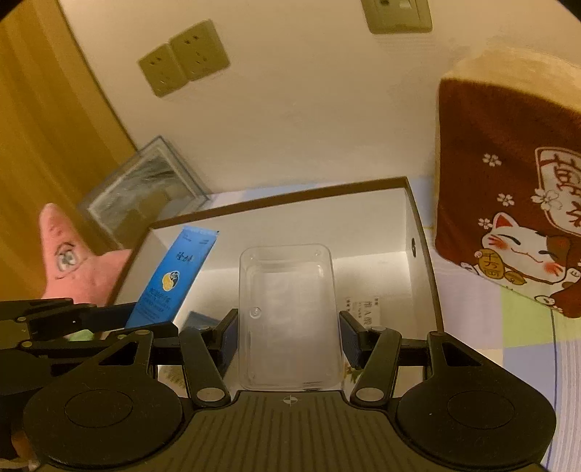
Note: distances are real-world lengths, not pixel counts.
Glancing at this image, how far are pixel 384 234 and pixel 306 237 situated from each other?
0.306ft

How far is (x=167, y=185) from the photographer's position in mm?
488

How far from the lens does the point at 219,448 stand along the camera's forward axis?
40 mm

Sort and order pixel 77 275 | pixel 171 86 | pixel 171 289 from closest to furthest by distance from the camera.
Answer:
1. pixel 171 289
2. pixel 77 275
3. pixel 171 86

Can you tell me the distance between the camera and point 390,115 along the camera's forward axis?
34.4 centimetres

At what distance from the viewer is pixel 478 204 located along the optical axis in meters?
0.213

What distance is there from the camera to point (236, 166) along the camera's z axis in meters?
0.498

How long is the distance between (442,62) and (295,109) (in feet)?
0.765

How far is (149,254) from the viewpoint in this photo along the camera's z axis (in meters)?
0.350

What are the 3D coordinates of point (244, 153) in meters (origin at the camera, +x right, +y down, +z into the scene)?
(-0.082, -0.180, 0.471)

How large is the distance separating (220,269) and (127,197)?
0.245 m

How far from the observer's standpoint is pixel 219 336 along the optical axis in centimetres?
10.2

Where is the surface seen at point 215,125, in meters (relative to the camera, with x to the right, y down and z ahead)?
(-0.132, -0.225, 0.435)

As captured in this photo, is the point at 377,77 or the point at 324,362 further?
the point at 377,77

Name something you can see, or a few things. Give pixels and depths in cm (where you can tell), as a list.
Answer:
- soft maroon cat-print cushion [508,181]: 17.2 cm
- clear rectangular plastic tray [289,312]

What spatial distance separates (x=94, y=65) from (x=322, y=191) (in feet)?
1.798

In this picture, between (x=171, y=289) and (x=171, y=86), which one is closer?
(x=171, y=289)

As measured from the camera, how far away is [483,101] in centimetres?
14.2
